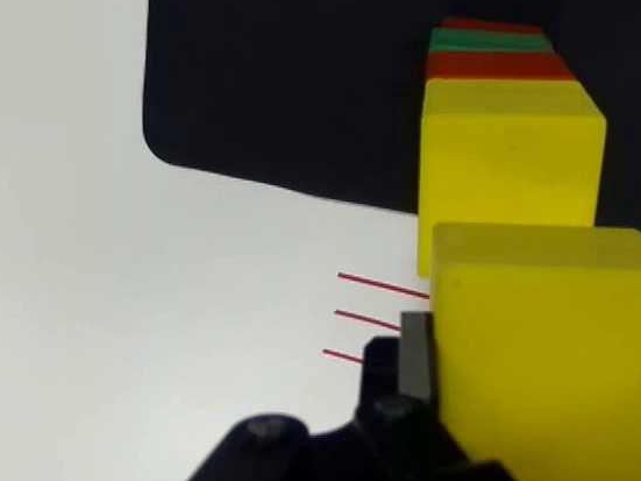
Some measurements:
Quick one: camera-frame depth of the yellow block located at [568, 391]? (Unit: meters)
0.15 m
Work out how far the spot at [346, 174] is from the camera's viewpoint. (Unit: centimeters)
45 cm
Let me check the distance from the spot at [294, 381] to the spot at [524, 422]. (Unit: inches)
14 in
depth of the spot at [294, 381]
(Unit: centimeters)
51 cm
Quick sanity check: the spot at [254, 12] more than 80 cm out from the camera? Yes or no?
no
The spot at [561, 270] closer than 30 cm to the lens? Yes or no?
yes
